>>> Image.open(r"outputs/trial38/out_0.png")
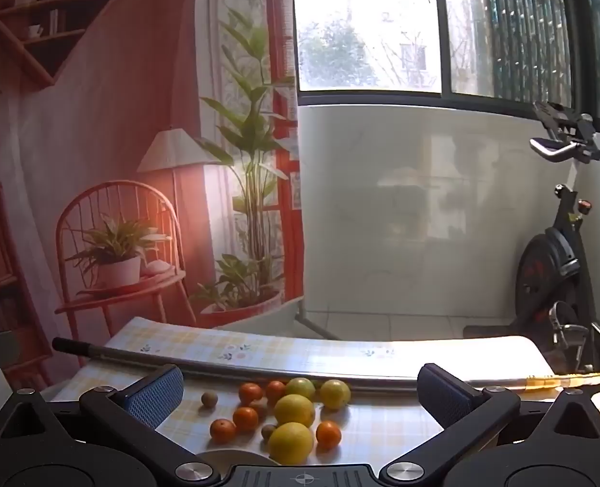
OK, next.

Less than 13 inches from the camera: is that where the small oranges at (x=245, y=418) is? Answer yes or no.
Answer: No
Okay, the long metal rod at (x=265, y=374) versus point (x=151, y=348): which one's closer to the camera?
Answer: The long metal rod at (x=265, y=374)
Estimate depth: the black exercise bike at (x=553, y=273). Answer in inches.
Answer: About 41.3 inches
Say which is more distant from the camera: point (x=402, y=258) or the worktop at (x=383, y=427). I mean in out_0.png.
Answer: Point (x=402, y=258)
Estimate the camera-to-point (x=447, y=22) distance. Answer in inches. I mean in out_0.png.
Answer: About 51.9 inches
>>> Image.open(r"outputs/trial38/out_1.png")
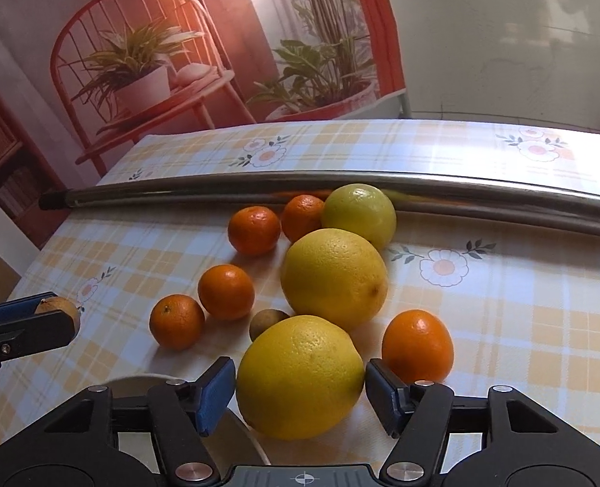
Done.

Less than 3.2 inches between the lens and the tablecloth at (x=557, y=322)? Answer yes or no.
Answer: No
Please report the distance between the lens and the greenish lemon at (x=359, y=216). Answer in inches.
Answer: About 8.2 inches
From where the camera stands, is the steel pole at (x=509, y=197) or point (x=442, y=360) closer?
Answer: Point (x=442, y=360)
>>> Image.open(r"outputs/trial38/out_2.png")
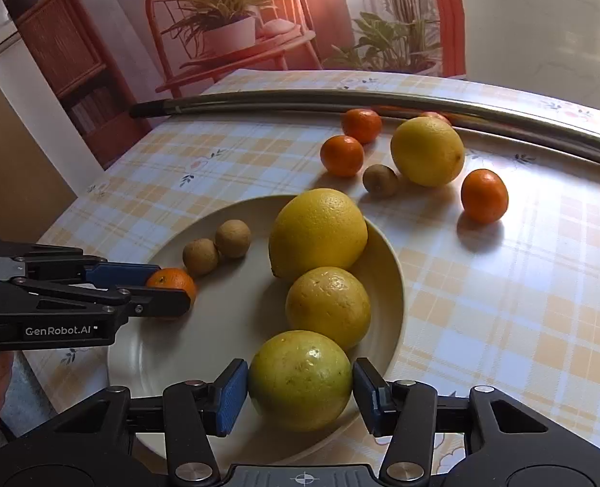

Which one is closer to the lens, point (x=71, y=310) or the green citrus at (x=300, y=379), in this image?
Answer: The green citrus at (x=300, y=379)
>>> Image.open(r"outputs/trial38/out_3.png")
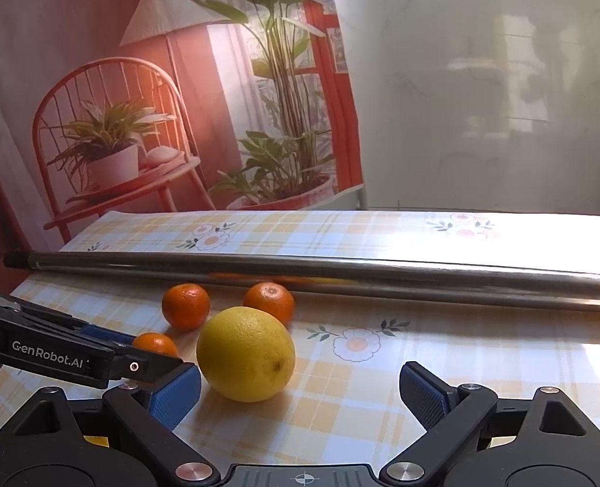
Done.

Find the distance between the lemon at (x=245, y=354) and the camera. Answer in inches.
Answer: About 7.0 inches
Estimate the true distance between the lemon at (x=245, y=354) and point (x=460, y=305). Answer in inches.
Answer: About 6.0 inches
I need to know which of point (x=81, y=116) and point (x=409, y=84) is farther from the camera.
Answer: Point (x=409, y=84)
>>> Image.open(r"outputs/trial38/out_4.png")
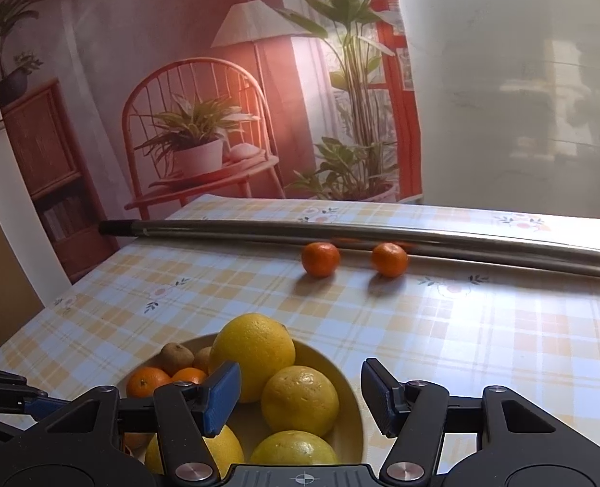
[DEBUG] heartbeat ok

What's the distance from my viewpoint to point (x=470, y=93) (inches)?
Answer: About 44.7 inches
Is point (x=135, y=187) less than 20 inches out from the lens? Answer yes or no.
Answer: No
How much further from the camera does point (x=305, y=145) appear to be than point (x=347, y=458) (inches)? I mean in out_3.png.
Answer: About 34.3 inches
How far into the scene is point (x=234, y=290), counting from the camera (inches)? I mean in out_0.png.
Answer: About 51.4 inches
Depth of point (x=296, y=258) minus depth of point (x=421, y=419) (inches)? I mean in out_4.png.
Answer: About 13.1 inches
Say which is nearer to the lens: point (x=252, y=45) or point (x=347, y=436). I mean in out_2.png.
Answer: Point (x=347, y=436)
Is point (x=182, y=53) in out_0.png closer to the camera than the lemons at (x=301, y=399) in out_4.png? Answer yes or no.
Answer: No
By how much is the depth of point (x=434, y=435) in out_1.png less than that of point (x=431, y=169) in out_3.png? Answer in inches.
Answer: 46.8 inches
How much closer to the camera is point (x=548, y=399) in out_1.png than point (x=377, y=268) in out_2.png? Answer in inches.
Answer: 2.9 inches
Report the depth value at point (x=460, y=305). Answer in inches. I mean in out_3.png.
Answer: About 9.1 inches
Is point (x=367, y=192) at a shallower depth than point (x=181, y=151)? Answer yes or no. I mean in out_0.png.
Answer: No
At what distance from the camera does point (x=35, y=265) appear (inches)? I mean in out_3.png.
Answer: About 17.1 inches
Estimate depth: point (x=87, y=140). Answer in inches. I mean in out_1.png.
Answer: About 30.7 inches
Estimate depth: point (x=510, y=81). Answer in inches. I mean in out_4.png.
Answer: About 40.9 inches
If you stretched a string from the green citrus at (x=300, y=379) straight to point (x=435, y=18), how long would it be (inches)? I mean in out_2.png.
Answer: About 45.2 inches
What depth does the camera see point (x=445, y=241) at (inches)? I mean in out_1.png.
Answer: About 8.8 inches
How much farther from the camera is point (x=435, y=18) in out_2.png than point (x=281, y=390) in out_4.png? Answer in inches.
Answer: 27.3 inches
